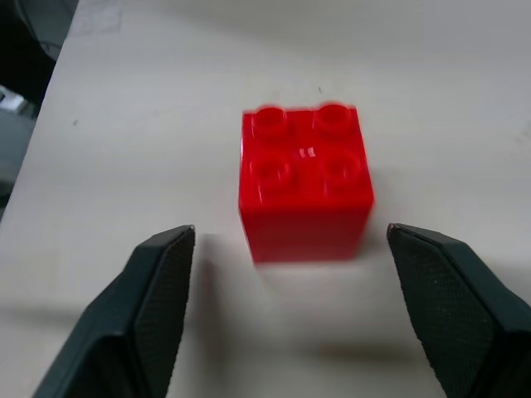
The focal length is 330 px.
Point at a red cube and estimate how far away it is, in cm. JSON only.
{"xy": [306, 187], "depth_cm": 8.0}
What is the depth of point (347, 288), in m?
0.10
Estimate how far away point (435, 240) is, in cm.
7.7
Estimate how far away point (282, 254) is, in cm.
9.7
